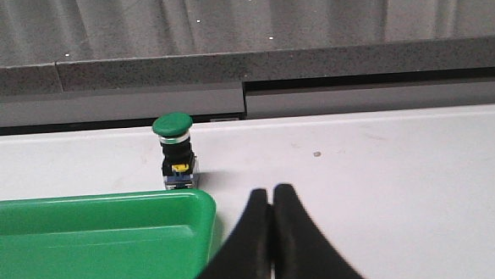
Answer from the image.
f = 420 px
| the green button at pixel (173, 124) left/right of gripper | left |
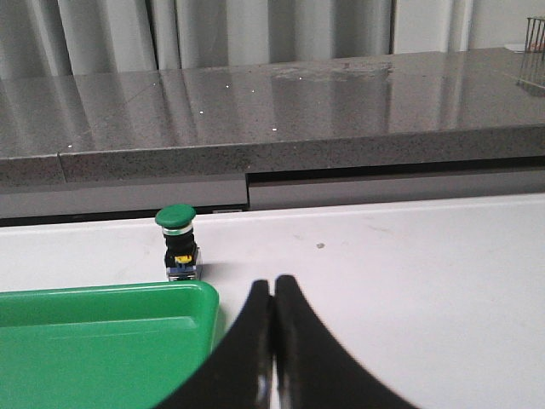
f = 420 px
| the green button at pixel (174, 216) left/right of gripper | left |
